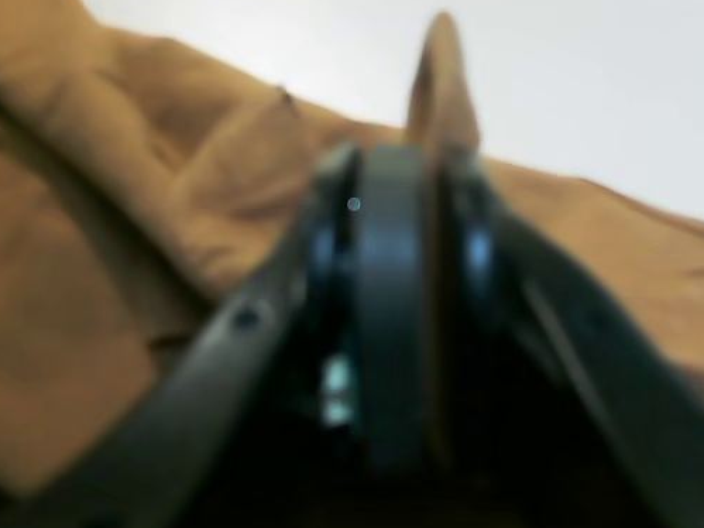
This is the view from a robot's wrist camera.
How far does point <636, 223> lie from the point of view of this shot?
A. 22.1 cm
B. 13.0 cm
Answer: A
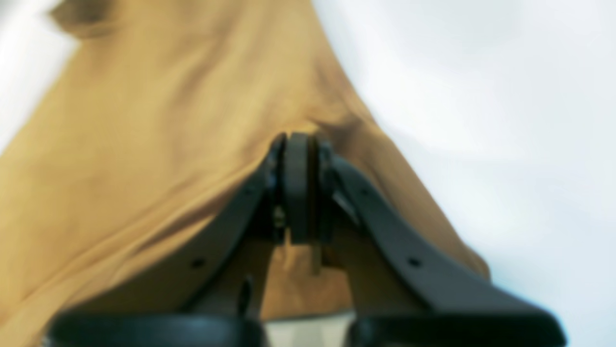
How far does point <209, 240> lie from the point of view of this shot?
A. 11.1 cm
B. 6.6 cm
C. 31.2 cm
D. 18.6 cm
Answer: B
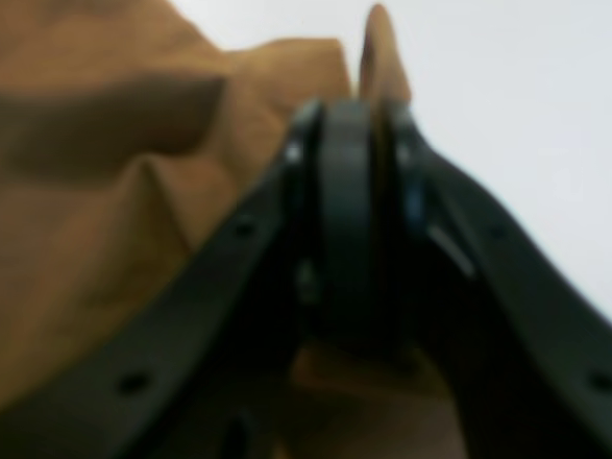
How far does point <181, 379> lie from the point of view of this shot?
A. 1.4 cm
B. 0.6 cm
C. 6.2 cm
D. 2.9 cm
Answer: C
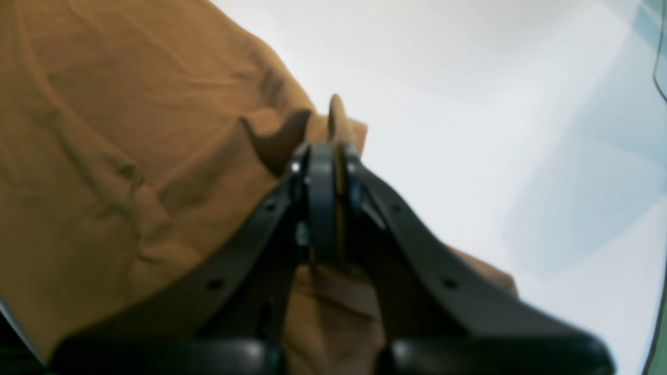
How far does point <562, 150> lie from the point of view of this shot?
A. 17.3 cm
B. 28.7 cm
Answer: B
